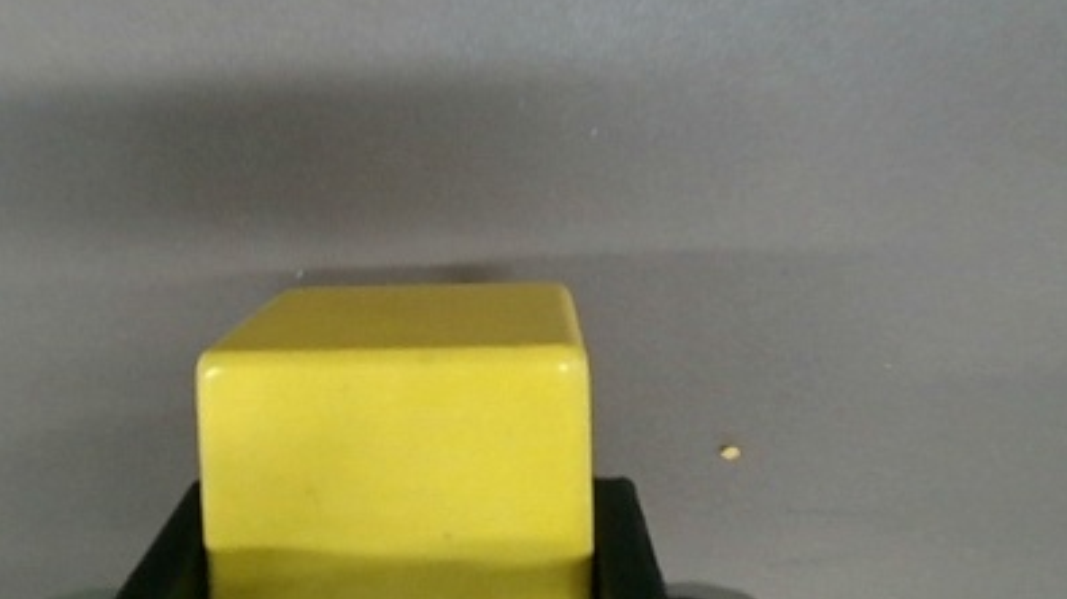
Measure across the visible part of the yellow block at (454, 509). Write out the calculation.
Physical size ~ 5.1 cm
Opposite edges: (200, 514), (592, 507)
Apparent size = sqrt((592 - 200)**2 + (514 - 507)**2) = 392 px
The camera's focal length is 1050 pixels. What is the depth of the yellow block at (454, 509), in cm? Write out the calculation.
Distance = focal length * physical size / apparent size = 1050 * 5.1 / 392 = 13.7 cm
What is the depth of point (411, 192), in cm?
20.4
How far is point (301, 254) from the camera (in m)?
0.21
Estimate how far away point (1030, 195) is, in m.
0.20
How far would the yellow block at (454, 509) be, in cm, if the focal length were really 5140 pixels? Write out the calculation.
Distance = focal length * physical size / apparent size = 5140 * 5.1 / 392 = 66.9 cm
